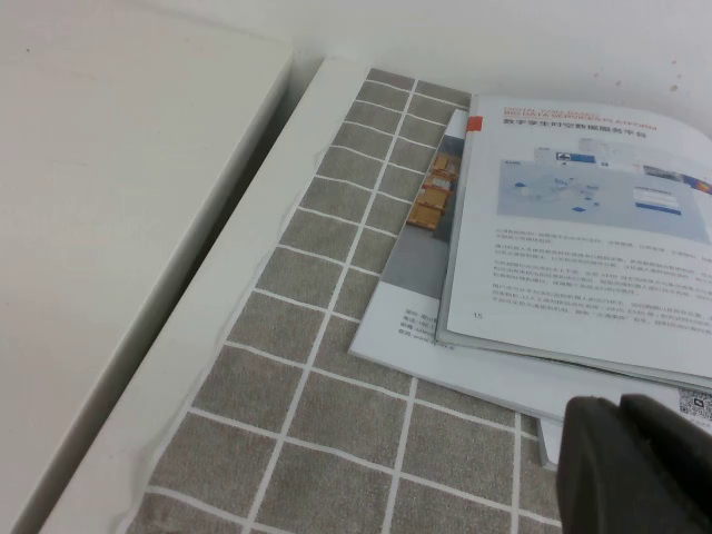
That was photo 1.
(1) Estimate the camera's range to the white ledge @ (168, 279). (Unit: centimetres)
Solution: 34.5
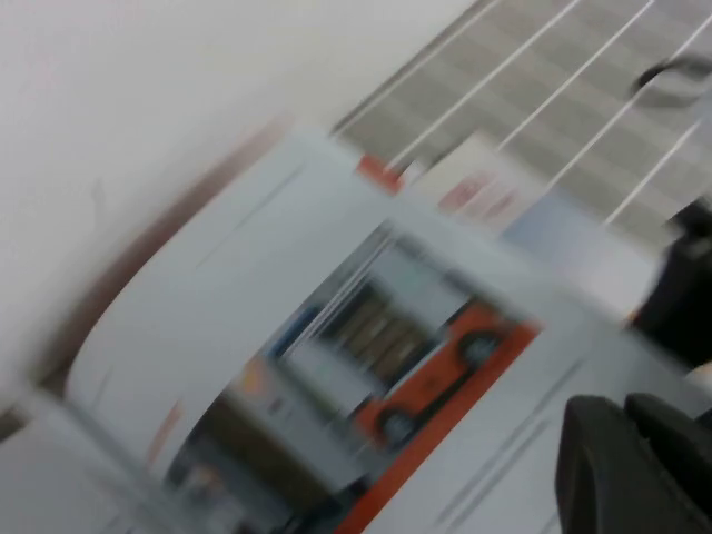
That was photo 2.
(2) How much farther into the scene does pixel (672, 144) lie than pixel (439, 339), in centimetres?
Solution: 14.6
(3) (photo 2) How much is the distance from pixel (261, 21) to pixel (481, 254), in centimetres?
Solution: 15.1
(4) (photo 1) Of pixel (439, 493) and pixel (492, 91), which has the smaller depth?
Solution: pixel (439, 493)
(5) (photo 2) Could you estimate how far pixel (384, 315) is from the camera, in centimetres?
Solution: 31.0
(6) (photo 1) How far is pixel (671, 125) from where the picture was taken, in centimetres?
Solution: 52.0
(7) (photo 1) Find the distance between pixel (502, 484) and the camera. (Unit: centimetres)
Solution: 27.6
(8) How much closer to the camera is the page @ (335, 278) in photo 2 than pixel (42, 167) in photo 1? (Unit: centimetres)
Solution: 6.8
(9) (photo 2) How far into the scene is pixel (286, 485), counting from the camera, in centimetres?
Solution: 28.5
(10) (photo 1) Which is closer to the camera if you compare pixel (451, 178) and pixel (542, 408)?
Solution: pixel (542, 408)
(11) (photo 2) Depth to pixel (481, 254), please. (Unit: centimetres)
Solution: 32.7
